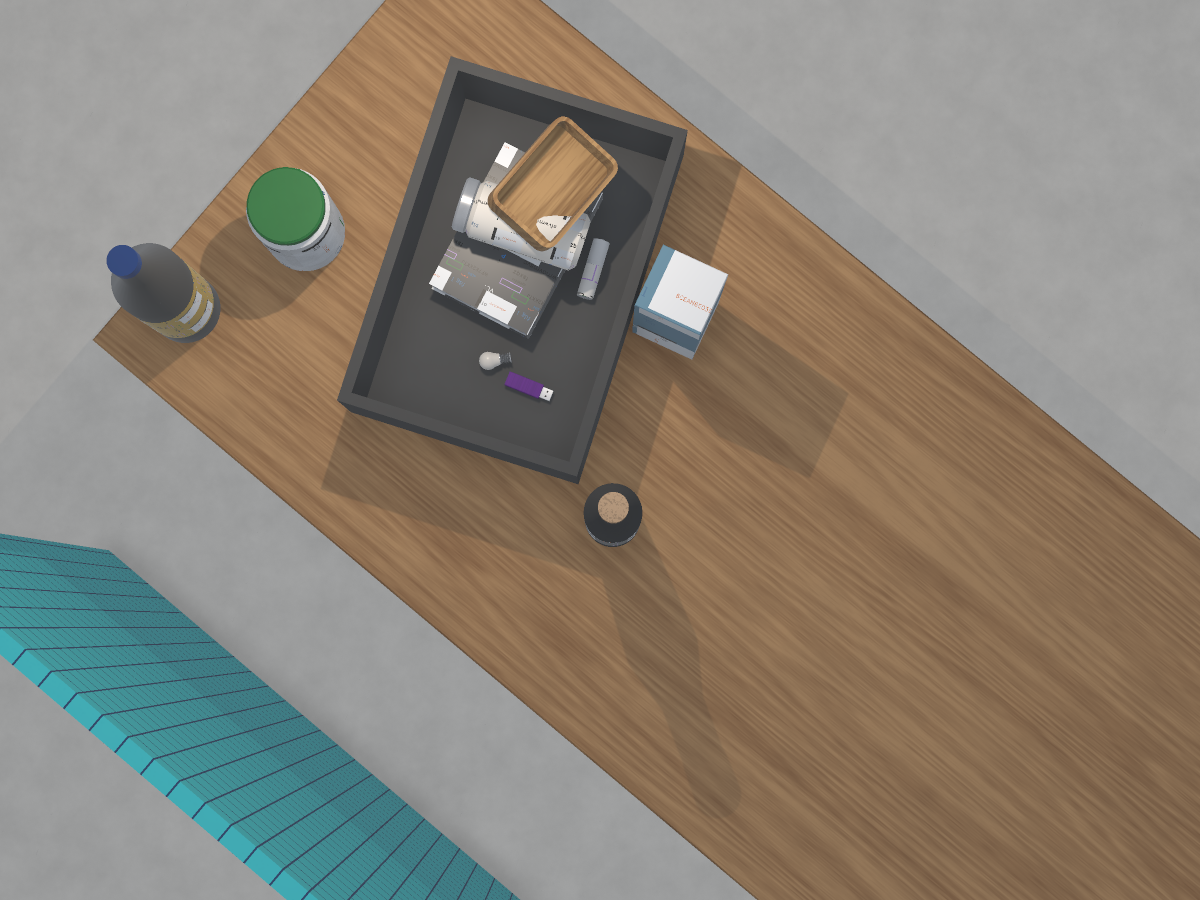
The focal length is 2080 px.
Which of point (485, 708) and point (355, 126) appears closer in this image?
point (355, 126)

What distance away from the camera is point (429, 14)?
230.4 cm

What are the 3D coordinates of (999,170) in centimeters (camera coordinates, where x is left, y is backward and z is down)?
(-60.4, -314.6, -42.2)

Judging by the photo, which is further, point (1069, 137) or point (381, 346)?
point (1069, 137)

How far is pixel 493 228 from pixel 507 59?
0.230m

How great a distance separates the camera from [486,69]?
217.6 centimetres

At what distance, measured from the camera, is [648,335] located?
7.355ft

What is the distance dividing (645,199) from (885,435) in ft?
1.207

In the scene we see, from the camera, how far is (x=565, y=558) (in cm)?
225.3

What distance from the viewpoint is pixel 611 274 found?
7.467ft

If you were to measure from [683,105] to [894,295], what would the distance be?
968 mm

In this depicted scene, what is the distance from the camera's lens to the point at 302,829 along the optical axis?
7.565 ft

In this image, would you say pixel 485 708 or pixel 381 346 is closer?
pixel 381 346

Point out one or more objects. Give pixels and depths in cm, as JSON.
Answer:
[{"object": "bulb", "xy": [493, 360], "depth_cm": 225.1}, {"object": "battery", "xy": [593, 269], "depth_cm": 225.8}]

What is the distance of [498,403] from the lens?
2264 mm

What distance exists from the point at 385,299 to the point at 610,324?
0.836 ft

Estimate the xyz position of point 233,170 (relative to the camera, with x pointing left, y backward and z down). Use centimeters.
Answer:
(55.4, -314.9, -42.3)

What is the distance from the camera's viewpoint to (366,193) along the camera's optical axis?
7.504ft
